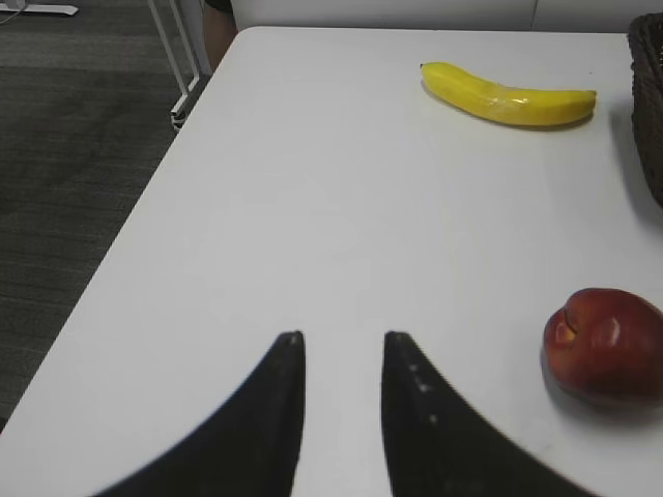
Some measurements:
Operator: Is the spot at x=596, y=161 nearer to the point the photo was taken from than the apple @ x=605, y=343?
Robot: Nope.
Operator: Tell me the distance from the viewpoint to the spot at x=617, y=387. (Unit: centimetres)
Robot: 27.8 centimetres.
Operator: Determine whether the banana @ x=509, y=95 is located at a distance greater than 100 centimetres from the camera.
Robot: Nope.
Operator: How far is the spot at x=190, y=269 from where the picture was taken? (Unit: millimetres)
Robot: 411 millimetres.
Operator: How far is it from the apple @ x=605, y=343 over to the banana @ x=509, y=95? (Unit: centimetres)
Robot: 26.5 centimetres.
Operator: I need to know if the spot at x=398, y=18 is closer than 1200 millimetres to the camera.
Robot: Yep.
